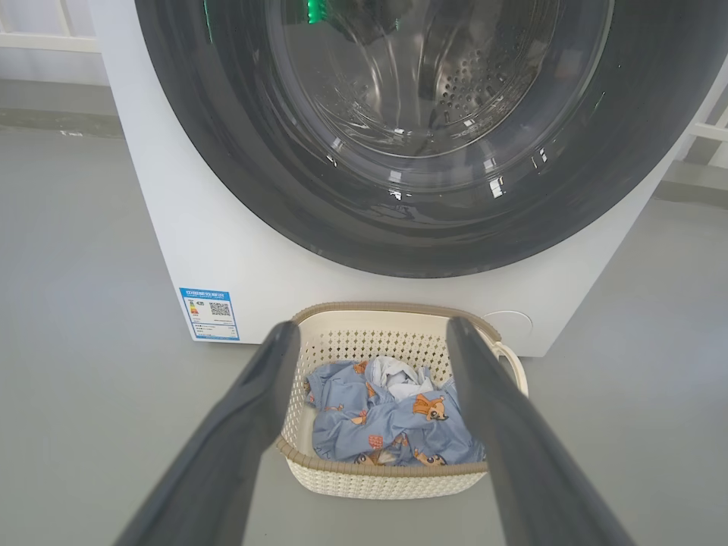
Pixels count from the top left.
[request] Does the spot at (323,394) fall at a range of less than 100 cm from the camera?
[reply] Yes.
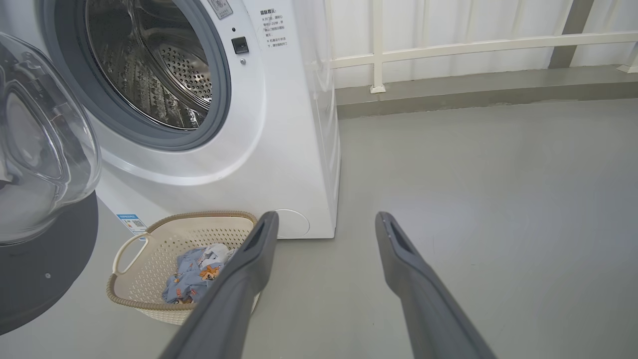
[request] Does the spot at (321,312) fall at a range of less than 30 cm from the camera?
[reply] No.
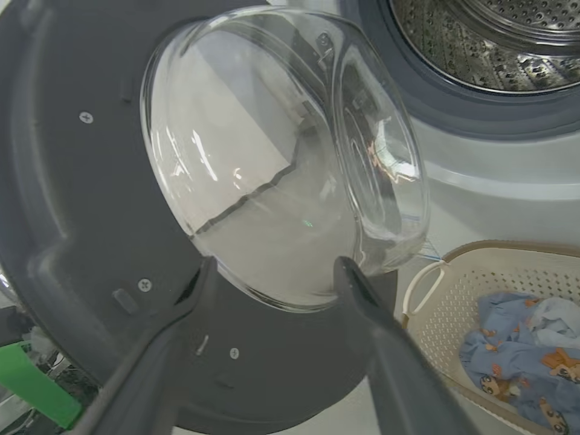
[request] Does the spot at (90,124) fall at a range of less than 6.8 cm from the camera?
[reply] No.
